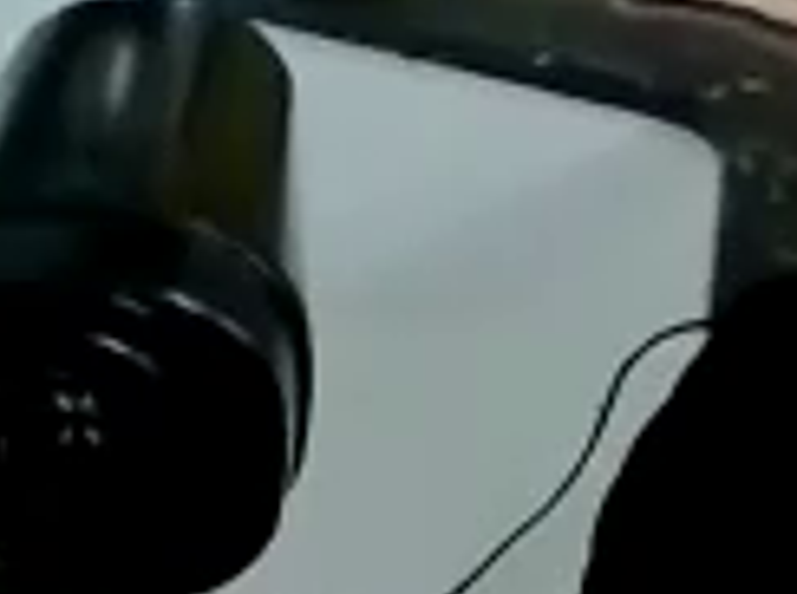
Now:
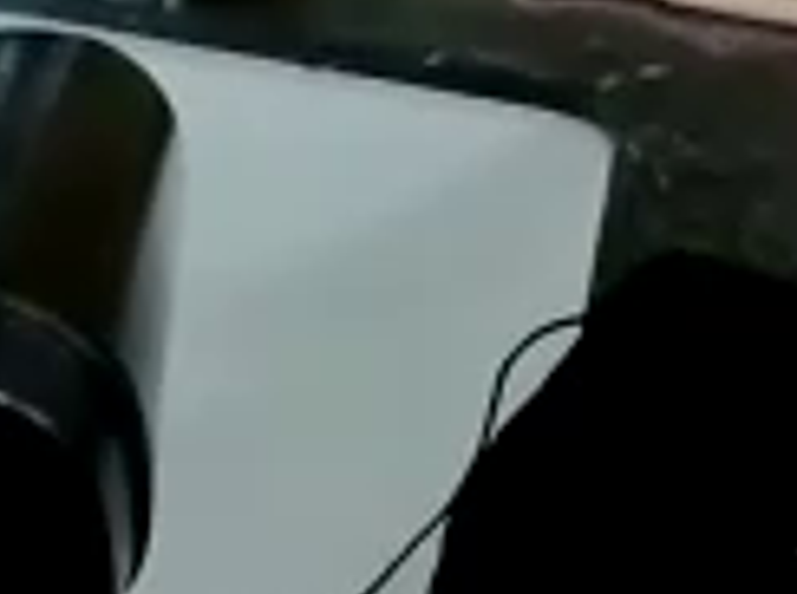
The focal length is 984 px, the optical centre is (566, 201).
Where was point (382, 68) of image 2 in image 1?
[482, 65]
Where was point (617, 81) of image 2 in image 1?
[721, 93]
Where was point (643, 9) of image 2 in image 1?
[742, 23]
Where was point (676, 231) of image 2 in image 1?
[789, 245]
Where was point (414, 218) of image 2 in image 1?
[508, 218]
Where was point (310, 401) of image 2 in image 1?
[392, 395]
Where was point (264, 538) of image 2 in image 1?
[345, 530]
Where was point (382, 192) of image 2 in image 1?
[477, 190]
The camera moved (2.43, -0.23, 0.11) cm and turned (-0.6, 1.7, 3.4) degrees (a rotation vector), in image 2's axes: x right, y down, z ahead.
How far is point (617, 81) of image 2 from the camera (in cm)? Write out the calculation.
Same point in image 1: (721, 93)
Lens distortion: small
Without the rotation = (721, 93) rotated by (0.6, -1.7, -3.4) degrees = (684, 75)
Shift in x = 684 − 617 = 67 px
Pixels from centre = 684 − 566 = 118 px
Depth = (focal length × move right − pixels from centre × move ahead) / shift = (984 × 2.43 − 118 × 0.11) / 67 = (2391.12 − 12.98) / 67 = 2378.14 / 67 = 35.5 cm
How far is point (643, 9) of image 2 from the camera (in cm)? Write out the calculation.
Same point in image 1: (742, 23)
Lens distortion: small
Without the rotation = (742, 23) rotated by (0.6, -1.7, -3.4) degrees = (701, 4)
Shift in x = 701 − 643 = 58 px
Pixels from centre = 701 − 566 = 135 px
Depth = (focal length × move right − pixels from centre × move ahead) / shift = (984 × 2.43 − 135 × 0.11) / 58 = (2391.12 − 14.85) / 58 = 2376.27 / 58 = 41.0 cm
